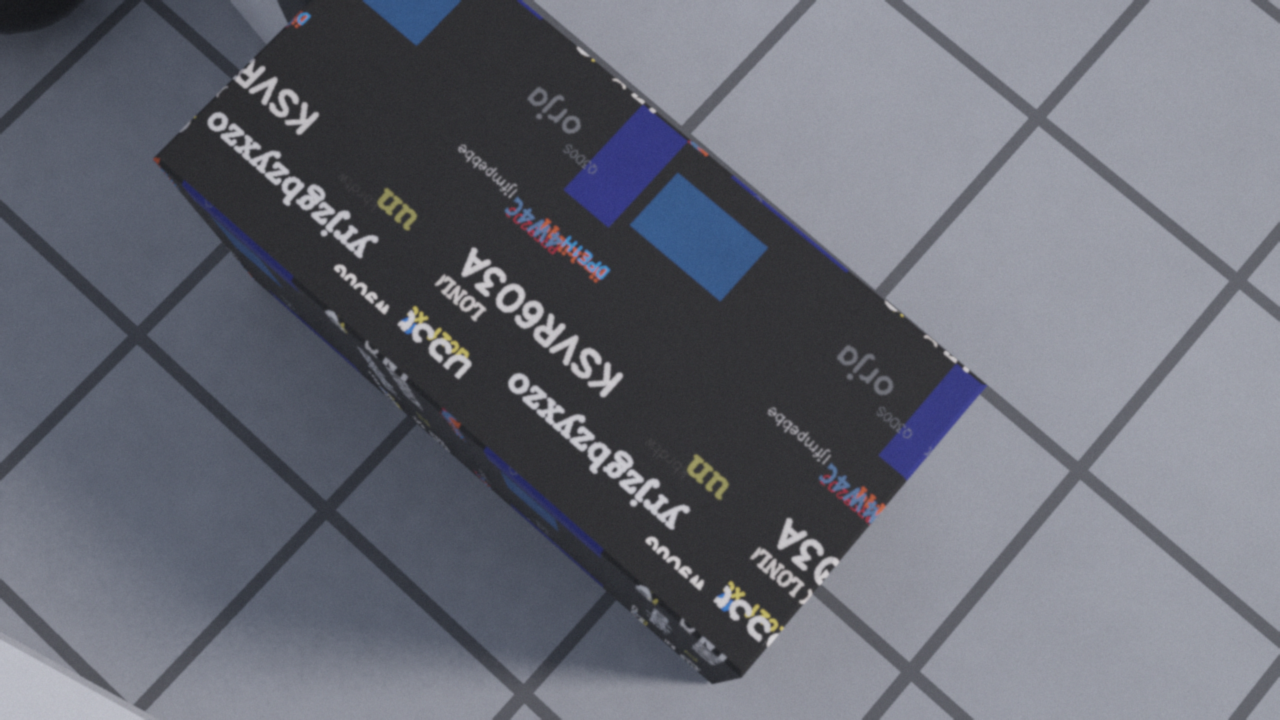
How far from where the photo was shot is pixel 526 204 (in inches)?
10.12

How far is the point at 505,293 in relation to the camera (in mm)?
254

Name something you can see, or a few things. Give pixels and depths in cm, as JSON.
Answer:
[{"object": "box", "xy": [573, 305], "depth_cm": 25.3}]

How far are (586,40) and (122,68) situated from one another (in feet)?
0.334

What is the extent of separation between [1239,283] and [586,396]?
6.42 inches

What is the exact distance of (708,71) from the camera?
34.3 cm

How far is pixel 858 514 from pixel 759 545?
0.017 metres

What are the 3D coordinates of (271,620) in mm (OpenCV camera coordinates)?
(-75, 53, 316)

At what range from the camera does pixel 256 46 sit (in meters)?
0.343

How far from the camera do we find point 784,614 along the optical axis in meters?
0.243

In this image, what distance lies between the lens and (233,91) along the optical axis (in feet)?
0.854

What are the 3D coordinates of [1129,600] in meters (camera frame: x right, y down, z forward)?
(0.101, 0.049, 0.320)

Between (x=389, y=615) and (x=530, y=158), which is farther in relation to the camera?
(x=389, y=615)

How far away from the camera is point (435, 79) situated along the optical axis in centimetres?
26.2

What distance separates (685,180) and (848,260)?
85 millimetres

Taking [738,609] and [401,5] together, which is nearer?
[738,609]

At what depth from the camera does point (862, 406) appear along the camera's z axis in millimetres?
251

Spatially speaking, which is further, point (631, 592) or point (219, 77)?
point (219, 77)
